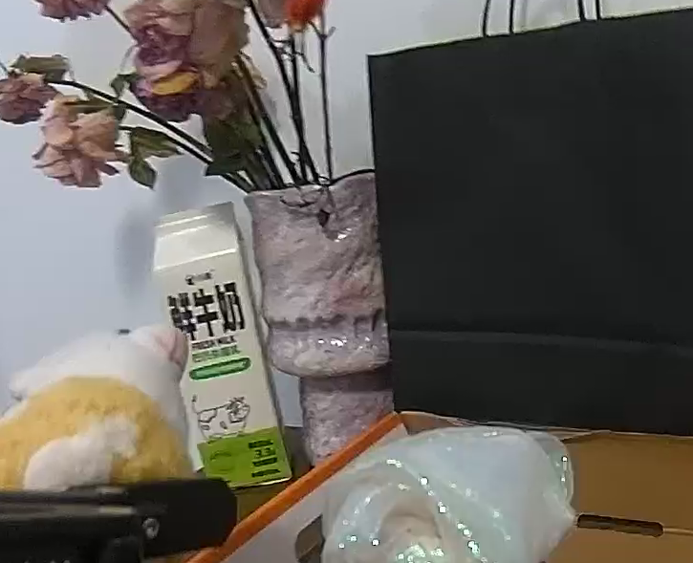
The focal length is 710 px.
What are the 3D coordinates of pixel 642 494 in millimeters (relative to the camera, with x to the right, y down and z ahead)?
(188, 132, 408)

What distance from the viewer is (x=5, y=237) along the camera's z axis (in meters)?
1.035

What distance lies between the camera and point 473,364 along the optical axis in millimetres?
482

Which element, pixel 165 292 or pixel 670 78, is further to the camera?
pixel 165 292

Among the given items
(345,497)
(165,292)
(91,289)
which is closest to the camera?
(345,497)

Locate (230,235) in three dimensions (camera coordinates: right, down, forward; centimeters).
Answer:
(-9.3, -3.8, 57.0)

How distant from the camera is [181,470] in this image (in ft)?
0.591

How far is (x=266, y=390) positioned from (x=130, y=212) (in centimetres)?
37.2

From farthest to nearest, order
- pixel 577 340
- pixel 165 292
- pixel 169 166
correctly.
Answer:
pixel 169 166 → pixel 165 292 → pixel 577 340

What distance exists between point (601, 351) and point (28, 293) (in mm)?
888

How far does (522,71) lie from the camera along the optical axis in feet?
1.396

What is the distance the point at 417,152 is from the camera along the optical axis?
18.97 inches

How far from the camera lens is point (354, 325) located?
1.754 ft

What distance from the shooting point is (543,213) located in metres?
0.434

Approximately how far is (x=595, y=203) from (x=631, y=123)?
0.179 feet

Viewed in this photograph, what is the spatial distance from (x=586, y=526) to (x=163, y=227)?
0.403 metres

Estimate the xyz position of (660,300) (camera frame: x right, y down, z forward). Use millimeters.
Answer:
(185, 7, 394)

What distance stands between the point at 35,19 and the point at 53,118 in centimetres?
48.7

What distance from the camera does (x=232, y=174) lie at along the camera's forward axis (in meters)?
0.572

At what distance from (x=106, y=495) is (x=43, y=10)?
541 mm

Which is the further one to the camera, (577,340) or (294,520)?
(577,340)

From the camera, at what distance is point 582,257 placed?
422 mm

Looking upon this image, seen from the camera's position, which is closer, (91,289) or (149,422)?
(149,422)
